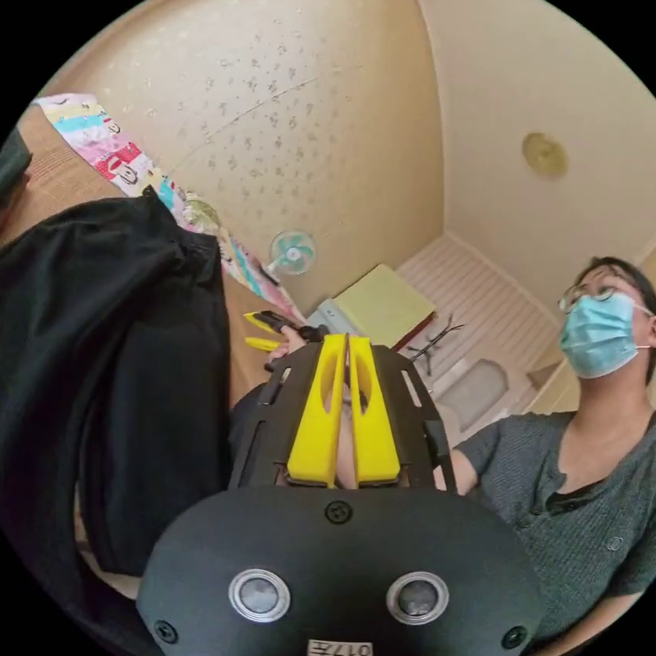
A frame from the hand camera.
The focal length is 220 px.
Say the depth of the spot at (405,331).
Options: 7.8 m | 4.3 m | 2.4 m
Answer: 2.4 m
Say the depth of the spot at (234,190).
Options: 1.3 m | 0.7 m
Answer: 1.3 m
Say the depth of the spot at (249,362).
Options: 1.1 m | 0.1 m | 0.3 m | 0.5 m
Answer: 0.5 m
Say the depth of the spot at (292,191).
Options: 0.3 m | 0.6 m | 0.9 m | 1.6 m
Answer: 1.6 m
